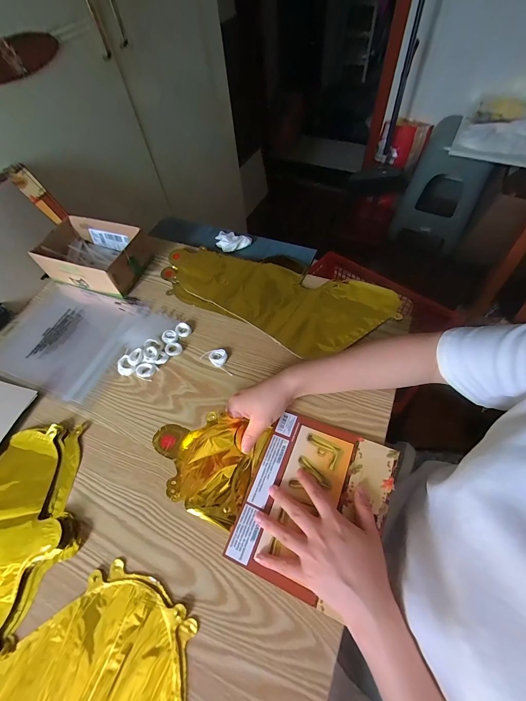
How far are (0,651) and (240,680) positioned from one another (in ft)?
0.855

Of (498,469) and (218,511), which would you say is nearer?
(498,469)

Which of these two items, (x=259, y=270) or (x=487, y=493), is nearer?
(x=487, y=493)

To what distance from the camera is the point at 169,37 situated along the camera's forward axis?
0.705 m

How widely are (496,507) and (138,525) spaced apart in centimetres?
37.8

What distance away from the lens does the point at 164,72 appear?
2.565ft

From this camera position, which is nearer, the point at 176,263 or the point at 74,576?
the point at 74,576

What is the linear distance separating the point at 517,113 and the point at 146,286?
2.617 metres

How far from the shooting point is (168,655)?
29.8 centimetres

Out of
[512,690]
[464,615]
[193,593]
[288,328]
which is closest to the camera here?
[512,690]

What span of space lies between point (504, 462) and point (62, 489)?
501 millimetres

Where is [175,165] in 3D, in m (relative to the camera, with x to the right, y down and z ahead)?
(-0.325, -0.687, 1.074)

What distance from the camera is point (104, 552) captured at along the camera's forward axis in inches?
13.90

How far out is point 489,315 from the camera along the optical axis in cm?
81.0

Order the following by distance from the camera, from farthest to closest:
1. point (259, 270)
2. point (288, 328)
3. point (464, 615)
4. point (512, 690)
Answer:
point (259, 270), point (288, 328), point (464, 615), point (512, 690)

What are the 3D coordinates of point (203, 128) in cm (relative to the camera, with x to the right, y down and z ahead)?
(-19.3, -71.7, 93.4)

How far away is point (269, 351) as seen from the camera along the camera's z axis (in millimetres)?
484

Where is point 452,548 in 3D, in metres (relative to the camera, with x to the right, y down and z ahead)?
(0.152, 0.158, 0.231)

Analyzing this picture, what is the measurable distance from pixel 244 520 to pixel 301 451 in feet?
0.363

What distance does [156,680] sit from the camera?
289mm

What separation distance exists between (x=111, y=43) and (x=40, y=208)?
1.590ft

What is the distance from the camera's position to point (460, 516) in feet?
0.762

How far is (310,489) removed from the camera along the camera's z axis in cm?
35.7
